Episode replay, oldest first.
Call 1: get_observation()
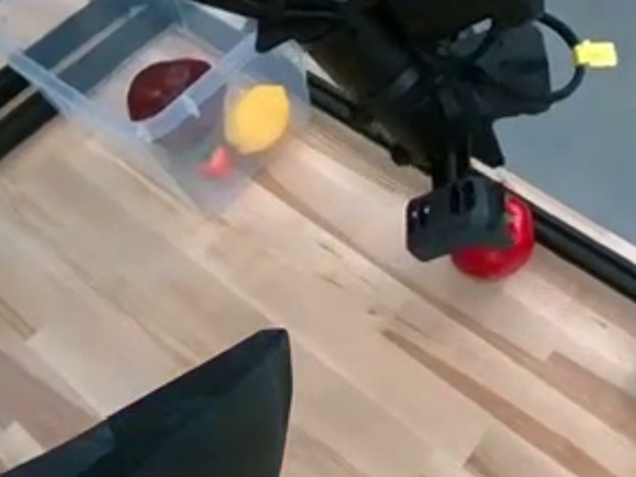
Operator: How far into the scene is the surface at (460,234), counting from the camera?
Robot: 15.7 inches
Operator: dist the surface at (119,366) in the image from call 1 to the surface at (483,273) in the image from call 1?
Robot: 11.6 inches
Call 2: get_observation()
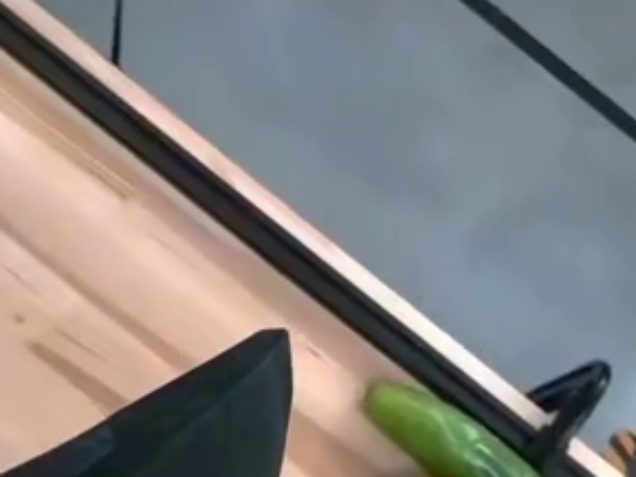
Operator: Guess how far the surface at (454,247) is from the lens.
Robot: 61.4 inches
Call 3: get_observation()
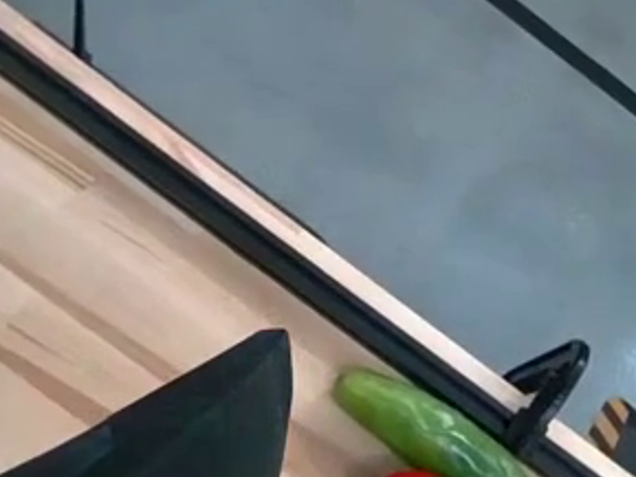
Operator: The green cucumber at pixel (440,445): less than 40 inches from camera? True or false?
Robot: true
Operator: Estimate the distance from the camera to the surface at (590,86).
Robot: 70.7 inches
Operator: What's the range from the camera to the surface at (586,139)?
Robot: 67.9 inches
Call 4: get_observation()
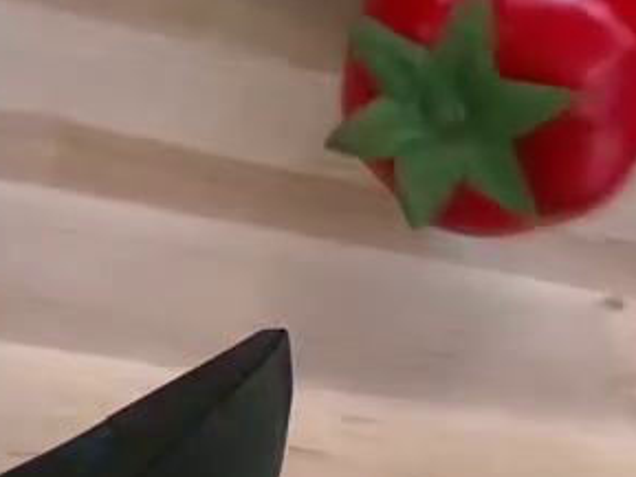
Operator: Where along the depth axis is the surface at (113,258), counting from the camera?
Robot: 7.9 inches
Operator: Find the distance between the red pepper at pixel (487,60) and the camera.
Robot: 4.9 inches
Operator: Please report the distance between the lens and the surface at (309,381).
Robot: 8.2 inches
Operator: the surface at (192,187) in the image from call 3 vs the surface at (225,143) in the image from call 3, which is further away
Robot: the surface at (225,143) in the image from call 3
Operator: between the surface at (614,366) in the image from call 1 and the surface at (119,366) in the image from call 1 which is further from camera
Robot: the surface at (119,366) in the image from call 1
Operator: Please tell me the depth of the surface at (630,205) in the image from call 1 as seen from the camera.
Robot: 59.5 inches
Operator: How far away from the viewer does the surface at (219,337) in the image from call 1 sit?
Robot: 23.3 inches
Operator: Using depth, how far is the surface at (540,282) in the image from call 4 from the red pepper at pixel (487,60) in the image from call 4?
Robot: 3.8 inches
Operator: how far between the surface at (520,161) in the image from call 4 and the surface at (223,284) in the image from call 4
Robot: 3.9 inches
